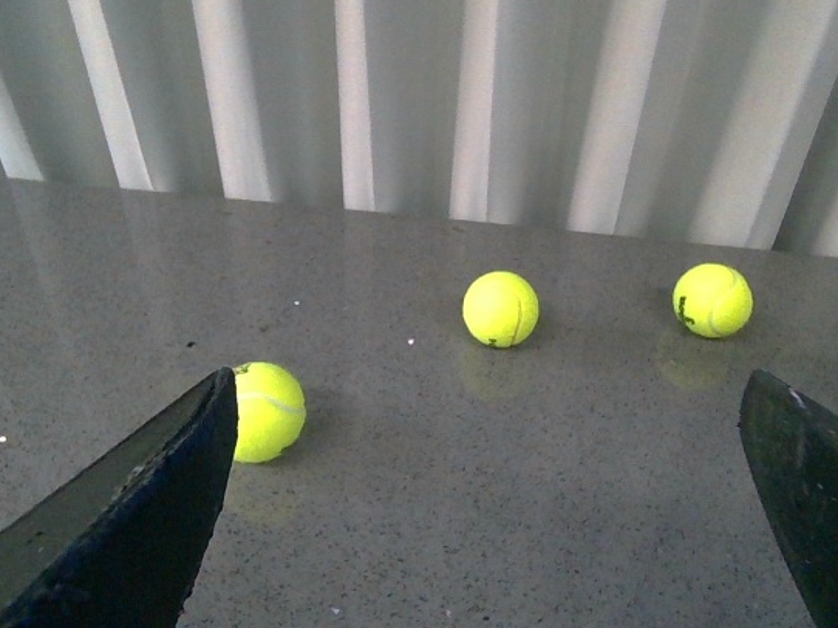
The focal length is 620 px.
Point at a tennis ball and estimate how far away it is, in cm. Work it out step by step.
Position in the image: (711, 296)
Endpoints: (712, 263), (712, 337)
Span in the image = 337 - 263 = 74 px
Actual span ~ 6.9 cm
Distance = focal length * actual span / span in the image = 620 * 6.9 / 74 = 57.8 cm
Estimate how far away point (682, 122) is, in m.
0.680
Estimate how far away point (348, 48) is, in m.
0.661
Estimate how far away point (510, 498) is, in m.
0.414
